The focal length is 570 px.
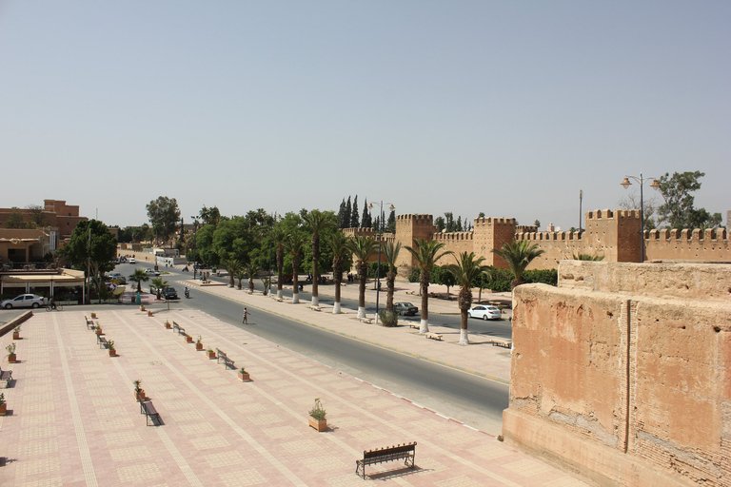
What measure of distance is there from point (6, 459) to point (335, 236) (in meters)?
27.0

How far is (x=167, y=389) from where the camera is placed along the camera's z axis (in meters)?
17.2

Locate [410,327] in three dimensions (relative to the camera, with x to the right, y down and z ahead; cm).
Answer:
(249, 463, 3130)

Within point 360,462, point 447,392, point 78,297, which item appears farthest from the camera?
point 78,297

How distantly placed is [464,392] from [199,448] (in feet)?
27.8

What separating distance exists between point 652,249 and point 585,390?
29.9m

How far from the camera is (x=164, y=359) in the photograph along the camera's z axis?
21.7 m

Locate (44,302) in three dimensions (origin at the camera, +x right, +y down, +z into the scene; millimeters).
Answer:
(-21399, 3963, 37906)

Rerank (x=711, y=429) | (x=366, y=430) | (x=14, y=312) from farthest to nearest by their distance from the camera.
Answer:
(x=14, y=312)
(x=366, y=430)
(x=711, y=429)

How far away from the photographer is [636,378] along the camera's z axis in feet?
31.0

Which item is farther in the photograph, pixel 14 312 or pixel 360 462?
pixel 14 312

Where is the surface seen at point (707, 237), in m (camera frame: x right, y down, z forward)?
(19.92, -0.36, 33.12)

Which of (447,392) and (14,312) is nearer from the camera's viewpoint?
(447,392)

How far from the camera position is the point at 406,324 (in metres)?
32.3

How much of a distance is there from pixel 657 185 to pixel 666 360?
602 inches

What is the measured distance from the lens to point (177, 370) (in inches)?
780

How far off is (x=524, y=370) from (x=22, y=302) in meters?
35.8

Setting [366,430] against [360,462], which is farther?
[366,430]

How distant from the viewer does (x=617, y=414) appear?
9.82 meters

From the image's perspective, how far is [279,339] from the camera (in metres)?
27.1

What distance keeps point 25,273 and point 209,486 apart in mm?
41221

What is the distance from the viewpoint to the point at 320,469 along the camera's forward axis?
37.0 feet

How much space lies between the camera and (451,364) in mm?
21453
